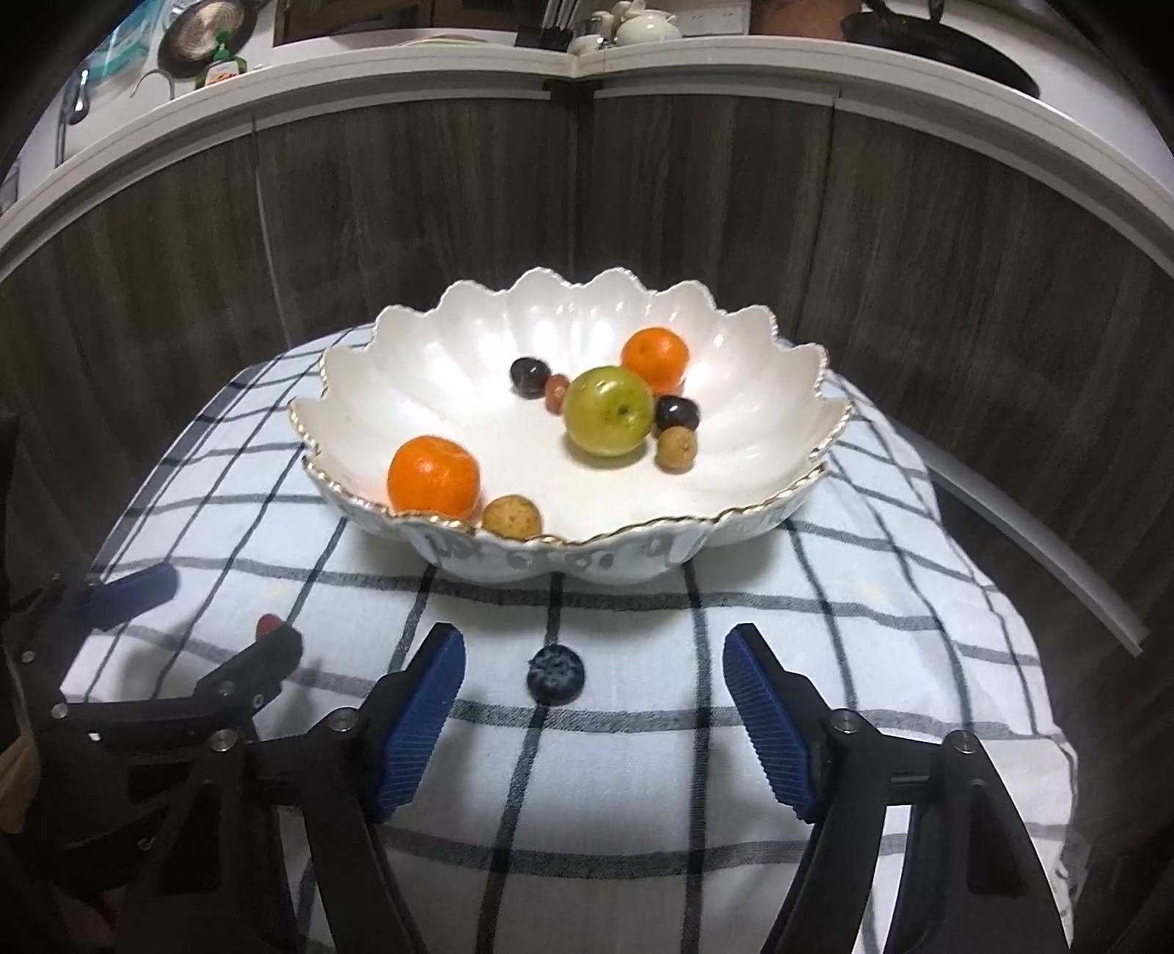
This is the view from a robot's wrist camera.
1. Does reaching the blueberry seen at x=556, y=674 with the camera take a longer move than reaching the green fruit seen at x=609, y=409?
no
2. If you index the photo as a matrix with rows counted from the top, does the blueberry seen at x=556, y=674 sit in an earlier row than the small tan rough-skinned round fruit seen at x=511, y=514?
no
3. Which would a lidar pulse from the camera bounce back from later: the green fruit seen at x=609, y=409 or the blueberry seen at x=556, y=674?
the green fruit
